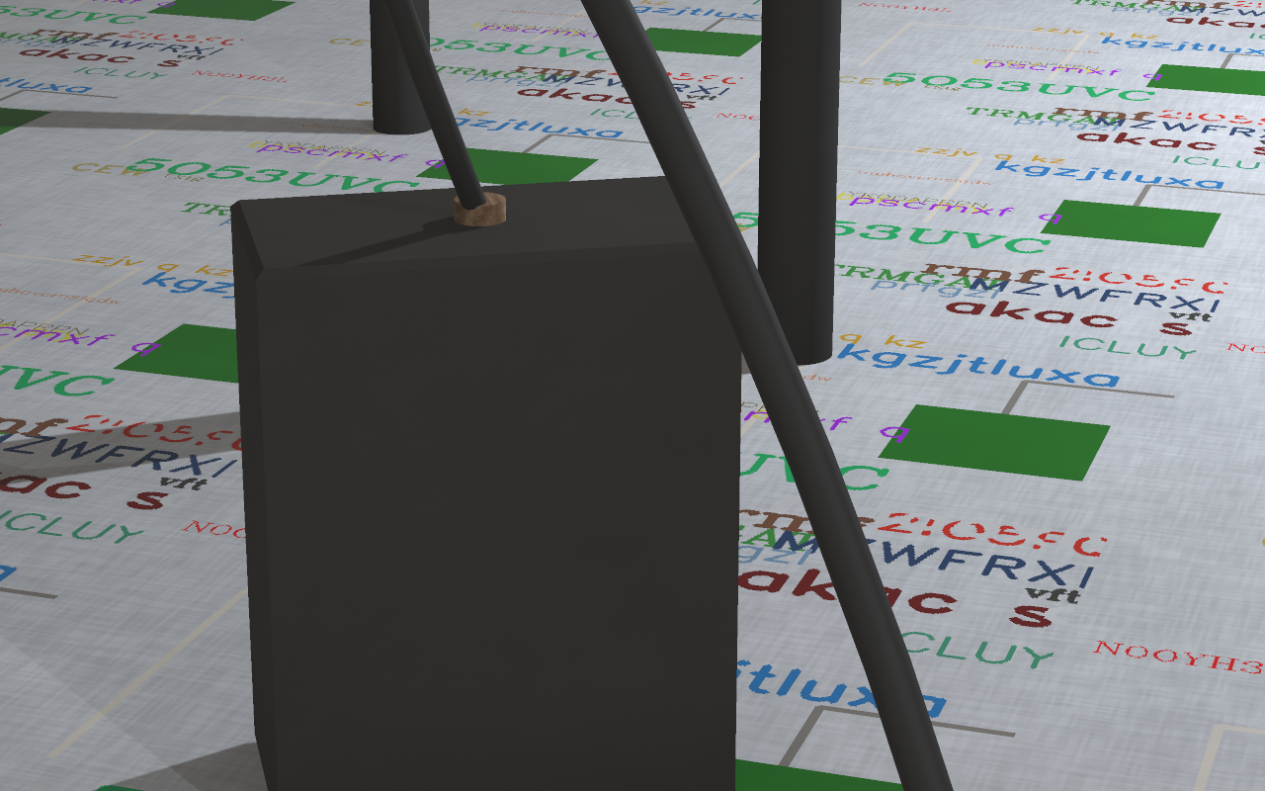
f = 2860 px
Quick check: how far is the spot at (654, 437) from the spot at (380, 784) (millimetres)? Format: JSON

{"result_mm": 107}

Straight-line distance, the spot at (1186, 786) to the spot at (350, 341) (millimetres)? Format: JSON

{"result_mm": 244}

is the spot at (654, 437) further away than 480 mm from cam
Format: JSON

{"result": true}

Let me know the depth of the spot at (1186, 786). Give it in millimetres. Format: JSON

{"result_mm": 723}

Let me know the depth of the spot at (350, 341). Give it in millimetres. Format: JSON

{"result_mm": 651}

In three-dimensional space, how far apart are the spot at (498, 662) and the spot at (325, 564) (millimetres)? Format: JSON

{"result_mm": 50}

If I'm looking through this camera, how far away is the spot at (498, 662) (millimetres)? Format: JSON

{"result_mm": 685}

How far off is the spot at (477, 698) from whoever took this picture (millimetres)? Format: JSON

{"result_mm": 687}

